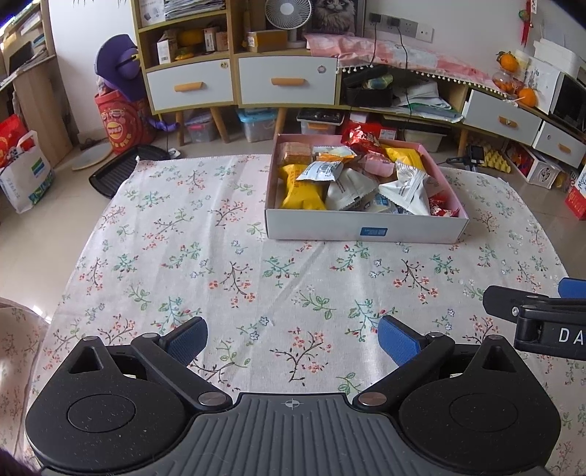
The camera sees the red bucket at x=123, y=123 at a depth of 100 centimetres.
In this image, the depth of the black tray at x=117, y=170 is roughly 101 centimetres.
In camera coordinates, the point at x=374, y=269 has a depth of 29 centimetres.
The real-world distance between the flowered tablecloth at x=220, y=256 and the black tray at x=117, y=170 is approximately 106 centimetres.
